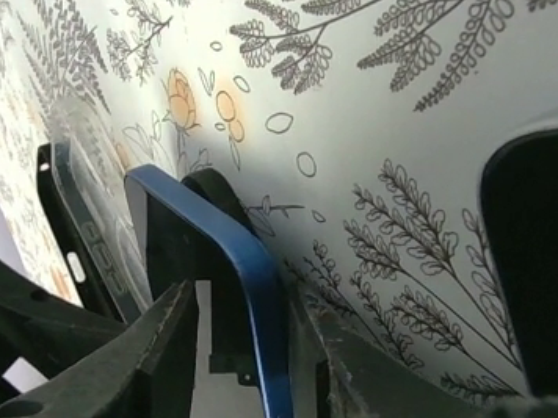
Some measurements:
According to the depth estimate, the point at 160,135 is 19.3cm from the camera.
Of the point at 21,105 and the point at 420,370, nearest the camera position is the point at 420,370.
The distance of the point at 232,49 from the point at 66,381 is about 8.3cm.
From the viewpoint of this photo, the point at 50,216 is 36.0cm away.
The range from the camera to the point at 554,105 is 7.8cm.
